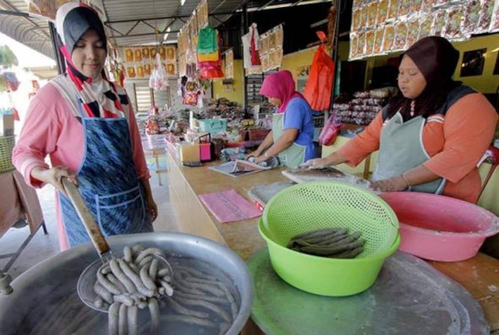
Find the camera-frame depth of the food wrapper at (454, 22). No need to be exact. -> 1.6 m
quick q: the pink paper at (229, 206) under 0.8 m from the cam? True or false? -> false
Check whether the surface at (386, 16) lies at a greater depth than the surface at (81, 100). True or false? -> true
